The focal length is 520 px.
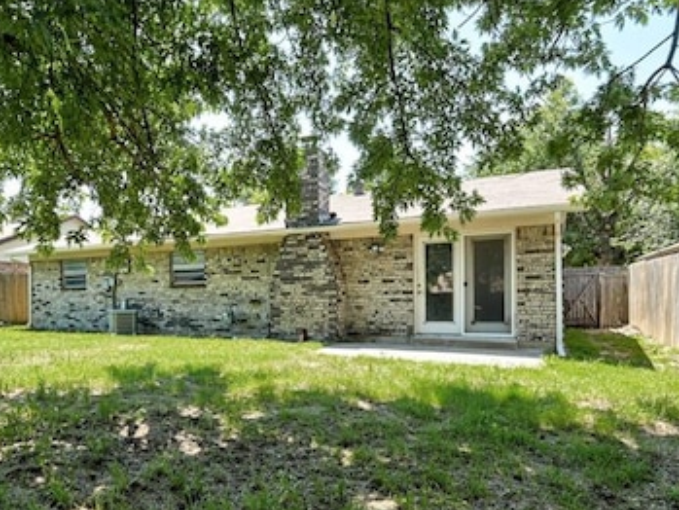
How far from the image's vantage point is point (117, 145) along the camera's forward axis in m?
5.10

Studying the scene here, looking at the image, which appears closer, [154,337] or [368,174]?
[368,174]

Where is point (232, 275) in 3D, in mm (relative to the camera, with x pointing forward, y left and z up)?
(12141, 2623, -492)

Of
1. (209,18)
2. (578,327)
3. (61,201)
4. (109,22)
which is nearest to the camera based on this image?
(109,22)

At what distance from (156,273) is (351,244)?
5045 millimetres

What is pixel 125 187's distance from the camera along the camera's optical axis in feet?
18.4

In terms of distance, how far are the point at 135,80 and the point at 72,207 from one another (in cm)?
269

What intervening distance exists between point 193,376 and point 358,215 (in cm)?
615

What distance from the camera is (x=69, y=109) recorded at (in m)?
3.58

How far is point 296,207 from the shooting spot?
6.04 meters

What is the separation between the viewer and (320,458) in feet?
12.1

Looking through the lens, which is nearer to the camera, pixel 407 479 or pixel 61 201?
pixel 407 479

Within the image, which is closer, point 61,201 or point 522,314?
point 61,201

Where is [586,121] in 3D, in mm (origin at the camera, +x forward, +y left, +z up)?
(5309, -2127, 1181)

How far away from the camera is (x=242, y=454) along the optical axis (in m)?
3.66

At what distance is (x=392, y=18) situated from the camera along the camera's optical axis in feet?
15.4

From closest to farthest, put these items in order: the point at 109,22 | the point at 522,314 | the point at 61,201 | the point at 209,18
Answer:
the point at 109,22
the point at 209,18
the point at 61,201
the point at 522,314

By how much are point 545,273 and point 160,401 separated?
25.4 ft

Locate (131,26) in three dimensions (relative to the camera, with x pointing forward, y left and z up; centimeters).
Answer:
(383, 161, 175)

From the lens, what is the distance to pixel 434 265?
446 inches

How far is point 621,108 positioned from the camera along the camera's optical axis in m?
5.25

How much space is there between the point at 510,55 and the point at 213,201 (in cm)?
341

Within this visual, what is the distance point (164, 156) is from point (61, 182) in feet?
4.10
